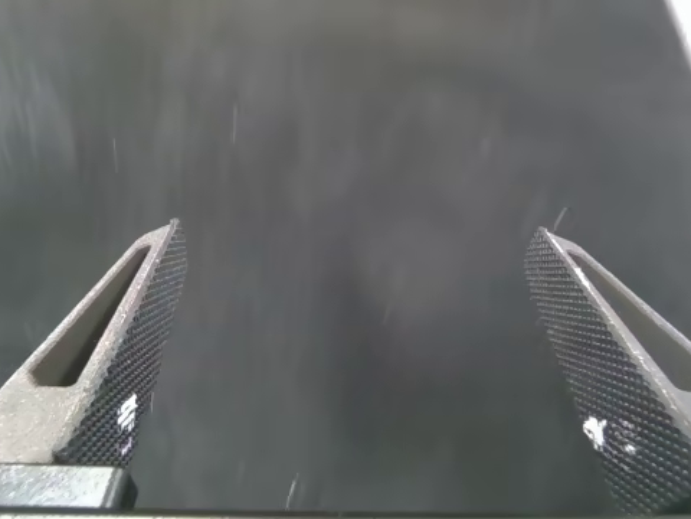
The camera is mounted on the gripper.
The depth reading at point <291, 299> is 22.1 centimeters.
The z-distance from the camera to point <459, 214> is 25.5 centimeters.
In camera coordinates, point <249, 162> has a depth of 25.1 centimeters.
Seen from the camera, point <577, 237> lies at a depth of 25.9 centimeters.
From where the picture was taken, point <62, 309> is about 20.2 centimeters away.
